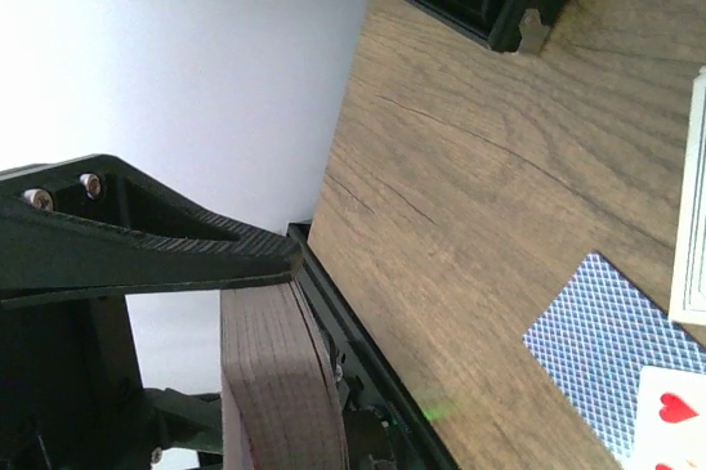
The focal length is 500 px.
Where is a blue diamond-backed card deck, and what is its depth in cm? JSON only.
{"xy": [602, 330], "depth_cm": 23.4}
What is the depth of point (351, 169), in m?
0.466
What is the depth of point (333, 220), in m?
0.502
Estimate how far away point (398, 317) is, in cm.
39.6
